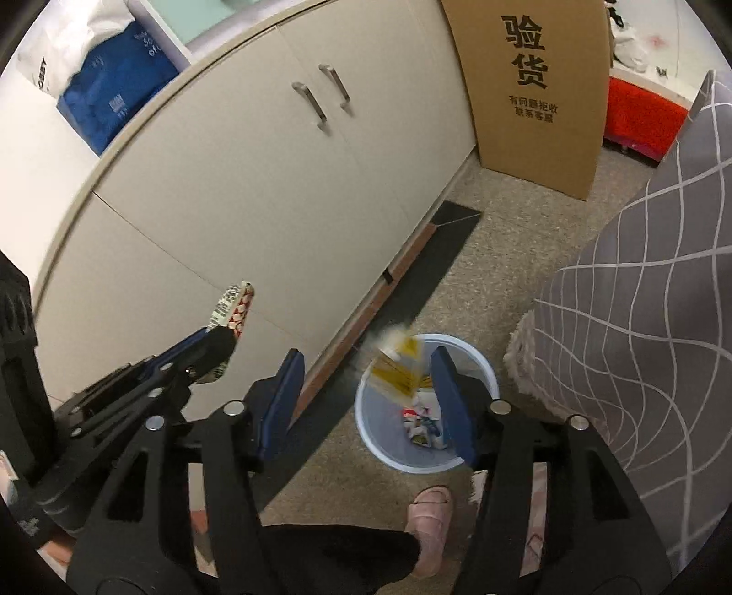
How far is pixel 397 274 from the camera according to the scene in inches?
34.33

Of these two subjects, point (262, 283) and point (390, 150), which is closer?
point (262, 283)

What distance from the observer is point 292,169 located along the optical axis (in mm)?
468

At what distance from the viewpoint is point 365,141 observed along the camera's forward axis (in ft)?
1.832

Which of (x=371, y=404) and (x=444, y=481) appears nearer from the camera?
(x=371, y=404)

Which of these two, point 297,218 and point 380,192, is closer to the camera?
point 297,218

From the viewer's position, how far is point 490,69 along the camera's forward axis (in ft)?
1.898

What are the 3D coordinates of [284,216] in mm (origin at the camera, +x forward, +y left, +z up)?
(500, 155, 123)

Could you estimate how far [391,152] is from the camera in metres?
0.630

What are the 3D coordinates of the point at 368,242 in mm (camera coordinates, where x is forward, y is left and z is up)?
(712, -2, 101)

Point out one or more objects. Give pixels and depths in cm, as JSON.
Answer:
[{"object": "pale blue round plastic bin", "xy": [480, 366], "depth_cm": 43.3}]

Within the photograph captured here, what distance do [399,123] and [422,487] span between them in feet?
2.930

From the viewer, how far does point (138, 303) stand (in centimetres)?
34.3

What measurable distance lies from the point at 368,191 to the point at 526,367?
0.495 m

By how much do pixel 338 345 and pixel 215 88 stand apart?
706 millimetres

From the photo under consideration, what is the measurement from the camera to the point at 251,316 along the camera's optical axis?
0.535 meters

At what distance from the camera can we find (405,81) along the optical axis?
0.548 metres

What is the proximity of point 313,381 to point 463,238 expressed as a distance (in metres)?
0.634
